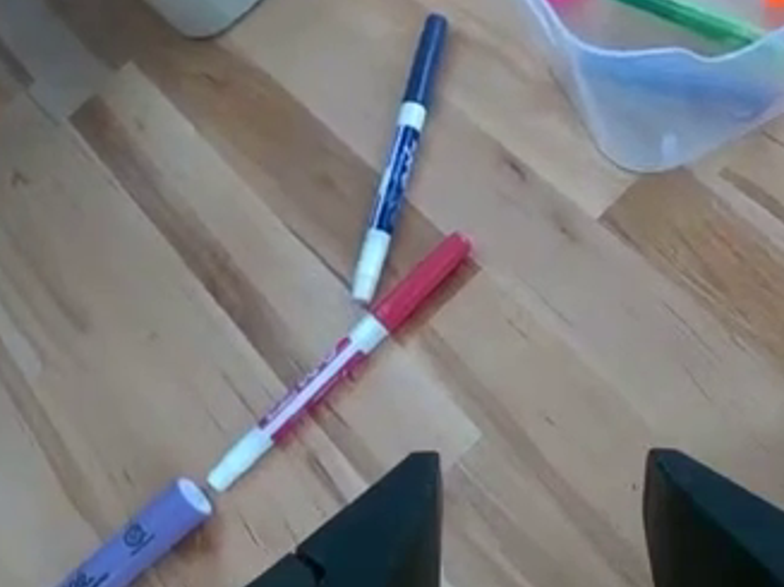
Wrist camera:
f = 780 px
<question>Along the tool's pointing axis, how far past the tip is the lilac marker @ x=178, y=511?</question>
<answer>6.0 inches</answer>
<question>Camera view: the blue marker @ x=432, y=37 left or right of the gripper?</question>
<answer>left</answer>
<question>Tell me how much farther the gripper must advance to line up with the blue marker @ x=432, y=37.</question>
<answer>10.7 inches</answer>
